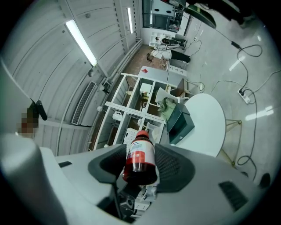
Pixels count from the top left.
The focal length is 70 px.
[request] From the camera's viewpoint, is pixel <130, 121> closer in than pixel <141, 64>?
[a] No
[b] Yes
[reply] b
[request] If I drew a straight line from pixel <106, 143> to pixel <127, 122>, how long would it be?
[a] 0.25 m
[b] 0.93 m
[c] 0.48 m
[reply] b
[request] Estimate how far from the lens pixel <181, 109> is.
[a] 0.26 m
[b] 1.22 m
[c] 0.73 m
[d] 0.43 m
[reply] d
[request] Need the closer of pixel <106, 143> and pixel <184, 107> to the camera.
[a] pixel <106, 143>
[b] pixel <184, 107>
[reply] b
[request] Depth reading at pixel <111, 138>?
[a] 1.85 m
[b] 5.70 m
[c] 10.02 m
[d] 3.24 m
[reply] a
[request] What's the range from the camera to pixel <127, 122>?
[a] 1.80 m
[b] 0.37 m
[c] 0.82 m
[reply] a
